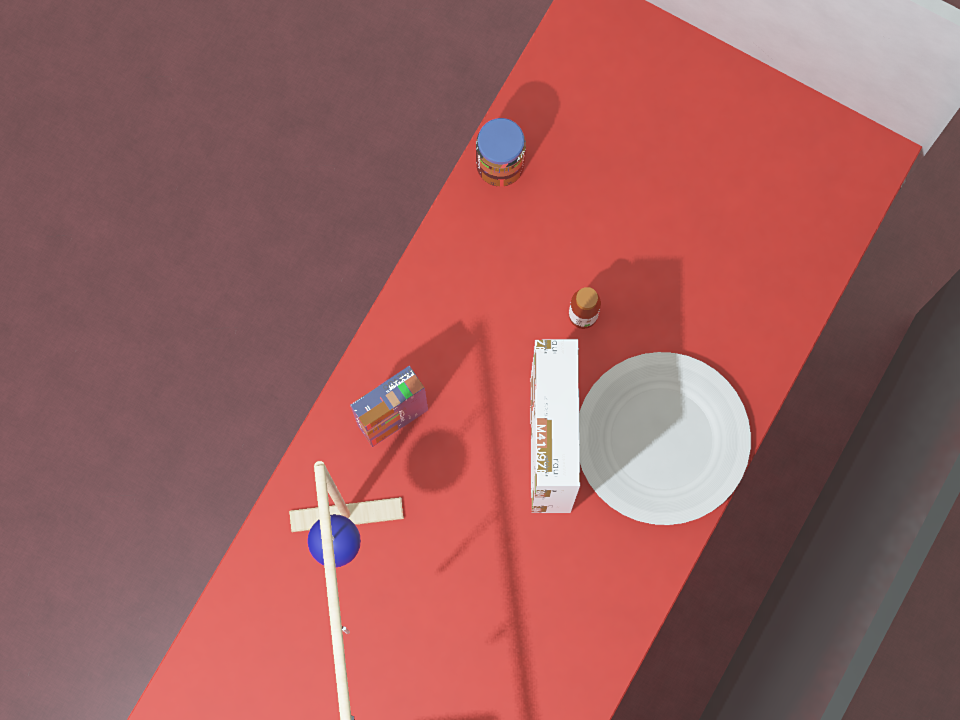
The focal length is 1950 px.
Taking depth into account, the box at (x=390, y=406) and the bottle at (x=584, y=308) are 1.0 feet apart.
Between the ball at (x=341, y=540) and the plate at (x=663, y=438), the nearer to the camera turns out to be the ball.
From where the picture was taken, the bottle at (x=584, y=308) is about 9.0 feet away.
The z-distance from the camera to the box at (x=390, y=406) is 8.7 feet.
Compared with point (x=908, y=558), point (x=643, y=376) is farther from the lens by 2.0 feet.
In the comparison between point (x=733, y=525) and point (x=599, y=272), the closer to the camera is point (x=599, y=272).
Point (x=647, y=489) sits 9.1 feet from the camera.
